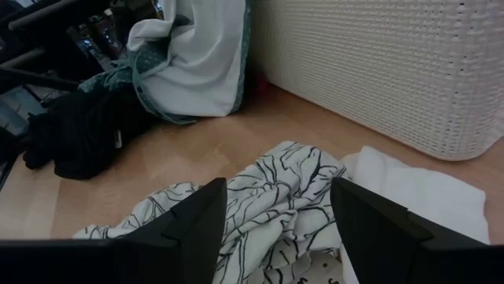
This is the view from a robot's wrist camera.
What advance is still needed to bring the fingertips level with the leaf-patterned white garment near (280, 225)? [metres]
0.029
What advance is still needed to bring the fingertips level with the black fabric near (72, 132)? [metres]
0.249
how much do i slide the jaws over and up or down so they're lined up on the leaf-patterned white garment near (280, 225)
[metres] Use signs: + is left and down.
-0.005, +0.043
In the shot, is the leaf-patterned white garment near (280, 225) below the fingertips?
yes
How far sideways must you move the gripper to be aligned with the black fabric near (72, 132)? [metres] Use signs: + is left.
+0.272
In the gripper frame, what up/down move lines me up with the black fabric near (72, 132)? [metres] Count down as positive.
+0.058
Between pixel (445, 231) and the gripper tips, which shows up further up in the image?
the gripper tips
